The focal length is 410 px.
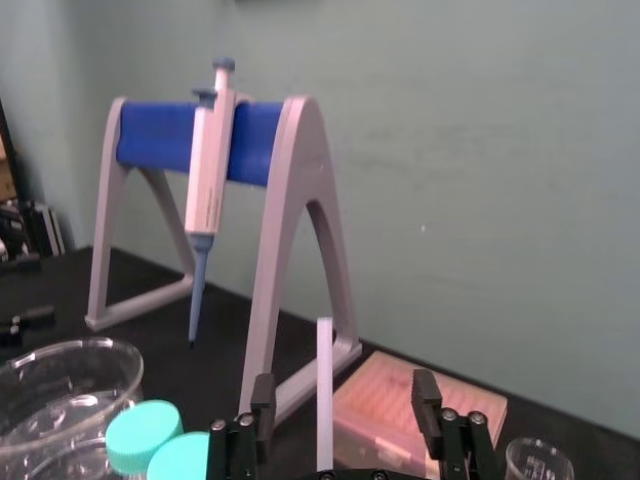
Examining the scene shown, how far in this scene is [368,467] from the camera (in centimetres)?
29.8

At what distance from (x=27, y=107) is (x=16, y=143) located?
0.713 feet

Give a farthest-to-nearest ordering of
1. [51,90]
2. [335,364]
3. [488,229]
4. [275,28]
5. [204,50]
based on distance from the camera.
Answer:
[51,90], [204,50], [275,28], [488,229], [335,364]

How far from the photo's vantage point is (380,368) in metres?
0.345

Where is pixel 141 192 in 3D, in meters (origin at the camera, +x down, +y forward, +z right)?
(-0.139, 1.172, -0.520)

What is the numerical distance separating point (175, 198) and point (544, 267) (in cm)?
86.1

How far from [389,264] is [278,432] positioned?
0.453m

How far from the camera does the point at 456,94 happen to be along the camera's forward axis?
60.3cm

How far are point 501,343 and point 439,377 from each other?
1.291ft

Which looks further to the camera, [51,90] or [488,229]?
[51,90]

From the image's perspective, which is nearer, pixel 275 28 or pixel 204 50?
pixel 275 28

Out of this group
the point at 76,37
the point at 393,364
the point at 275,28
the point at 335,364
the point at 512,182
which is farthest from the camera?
the point at 76,37

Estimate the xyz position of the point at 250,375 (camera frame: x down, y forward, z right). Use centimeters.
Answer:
(11.2, 33.1, -5.7)

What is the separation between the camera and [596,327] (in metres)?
0.579

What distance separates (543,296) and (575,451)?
0.327 meters

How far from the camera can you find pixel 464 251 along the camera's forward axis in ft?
2.175

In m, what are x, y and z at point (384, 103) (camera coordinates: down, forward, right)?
(-0.228, 0.672, 0.106)

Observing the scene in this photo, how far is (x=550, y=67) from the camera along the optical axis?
0.529 meters

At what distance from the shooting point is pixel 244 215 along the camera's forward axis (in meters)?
0.925

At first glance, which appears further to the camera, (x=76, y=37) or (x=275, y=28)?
(x=76, y=37)

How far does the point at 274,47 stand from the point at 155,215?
62.6cm

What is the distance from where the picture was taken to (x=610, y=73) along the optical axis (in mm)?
495

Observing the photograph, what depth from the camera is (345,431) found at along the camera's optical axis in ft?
0.986
